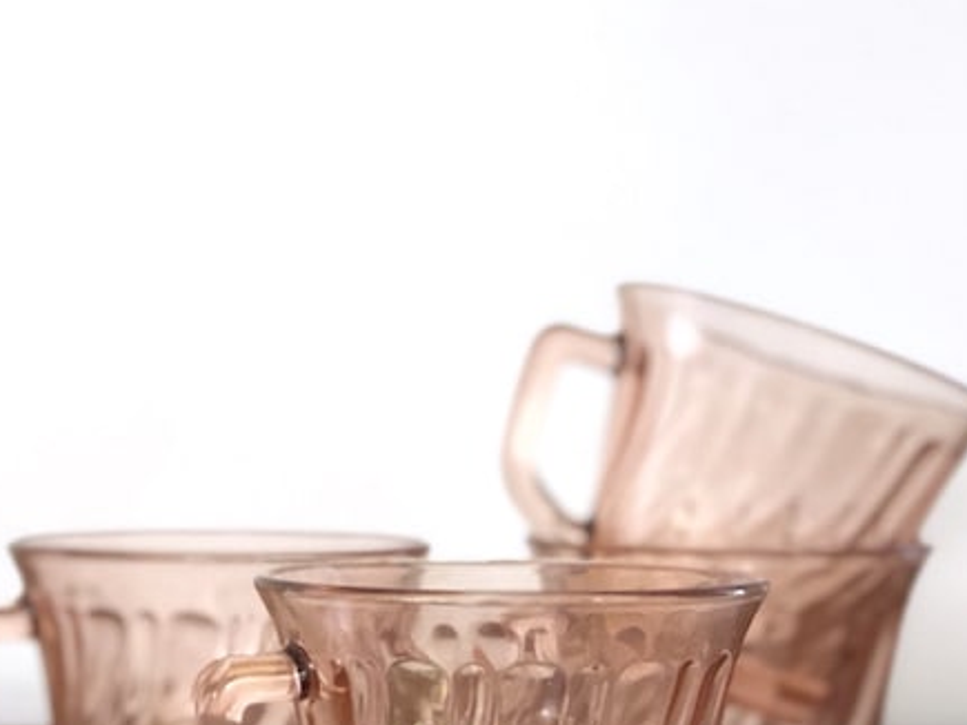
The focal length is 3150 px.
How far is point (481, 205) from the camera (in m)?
0.744
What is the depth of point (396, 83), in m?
0.743
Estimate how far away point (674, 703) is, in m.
0.508
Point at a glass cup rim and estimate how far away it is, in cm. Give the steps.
Position in the image: (505, 583)
Endpoints: (256, 579), (768, 583)
Size in pixels = sqrt((768 - 256)^2 + (583 - 579)^2) = 512 px
Actual size ≈ 8.7 cm
Distance from the camera = focal length * actual size / size in pixels = 3150 * 8.7 / 512 = 53.5 cm
